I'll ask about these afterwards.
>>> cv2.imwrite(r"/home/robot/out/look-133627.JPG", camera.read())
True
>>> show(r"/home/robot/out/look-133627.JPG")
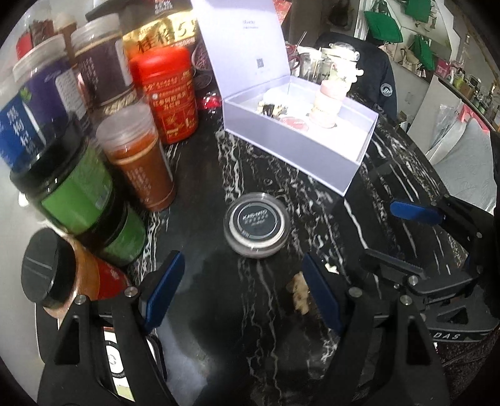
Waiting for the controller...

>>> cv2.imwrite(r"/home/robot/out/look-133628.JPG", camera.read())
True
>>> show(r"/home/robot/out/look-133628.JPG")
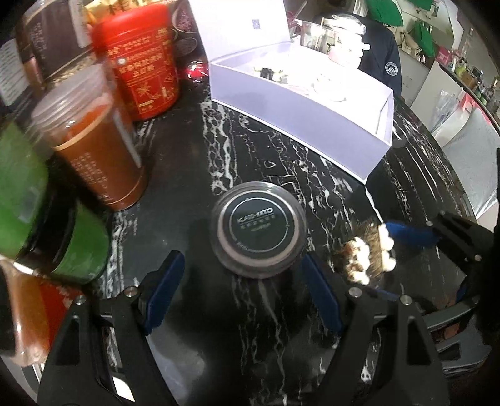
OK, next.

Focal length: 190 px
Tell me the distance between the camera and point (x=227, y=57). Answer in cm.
Somewhere near 20.4 centimetres.

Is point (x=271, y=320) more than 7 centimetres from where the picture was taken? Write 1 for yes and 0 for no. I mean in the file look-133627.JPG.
1

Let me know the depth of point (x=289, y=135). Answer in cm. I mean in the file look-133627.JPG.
24.3 centimetres, roughly.

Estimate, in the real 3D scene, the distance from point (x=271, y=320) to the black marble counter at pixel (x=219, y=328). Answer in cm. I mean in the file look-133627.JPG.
They're about 5.0 centimetres apart.

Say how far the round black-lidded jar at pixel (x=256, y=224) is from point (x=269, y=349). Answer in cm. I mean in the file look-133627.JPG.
I get 12.5 centimetres.

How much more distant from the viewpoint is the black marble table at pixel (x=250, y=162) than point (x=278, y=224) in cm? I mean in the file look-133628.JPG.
Approximately 6.4 centimetres.

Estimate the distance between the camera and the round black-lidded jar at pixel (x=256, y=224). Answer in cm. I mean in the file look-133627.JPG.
18.4 centimetres from the camera.

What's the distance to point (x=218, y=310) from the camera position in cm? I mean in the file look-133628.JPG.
That's 12.1 centimetres.

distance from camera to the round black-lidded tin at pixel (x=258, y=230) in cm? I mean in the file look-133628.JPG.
Roughly 12.1 centimetres from the viewpoint.

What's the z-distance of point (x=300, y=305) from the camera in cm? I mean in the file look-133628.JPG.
It's 12.4 centimetres away.

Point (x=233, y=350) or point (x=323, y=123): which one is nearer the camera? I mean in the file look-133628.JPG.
That would be point (x=233, y=350).

